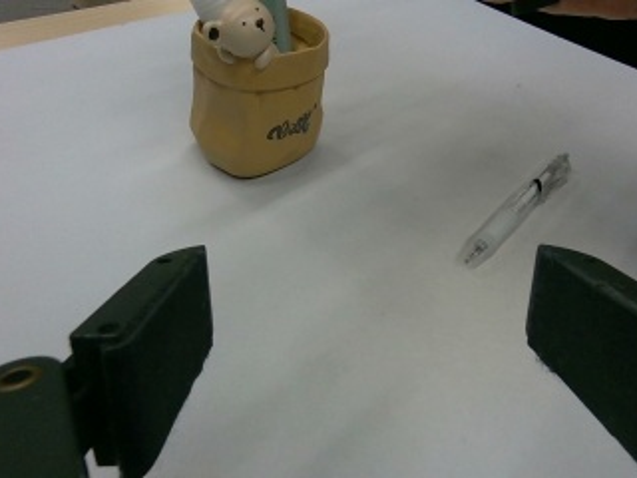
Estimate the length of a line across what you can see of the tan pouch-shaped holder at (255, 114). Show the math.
Real size ≈ 7.4 cm
Edges: (194, 93), (321, 93)
Size in pixels = 321 − 194 = 127 px
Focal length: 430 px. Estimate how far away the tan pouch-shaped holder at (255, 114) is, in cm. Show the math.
Depth = focal length × real size / size in pixels = 430 × 7.4 / 127 = 25.1 cm
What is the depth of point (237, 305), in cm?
21.2
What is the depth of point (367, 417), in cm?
18.3
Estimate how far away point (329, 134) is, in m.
0.318
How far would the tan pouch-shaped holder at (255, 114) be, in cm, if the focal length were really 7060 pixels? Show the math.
Depth = focal length × real size / size in pixels = 7060 × 7.4 / 127 = 411.4 cm
